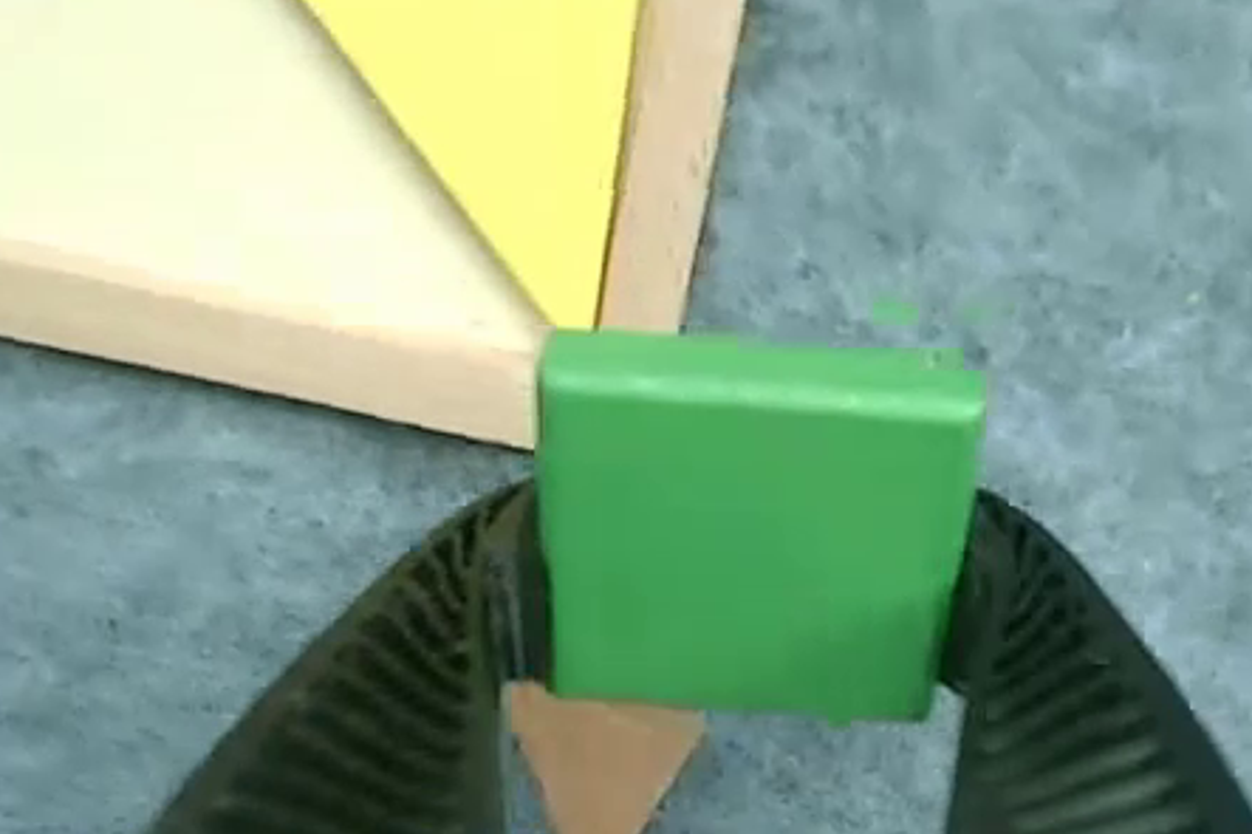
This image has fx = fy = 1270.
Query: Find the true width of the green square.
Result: roughly 37 millimetres
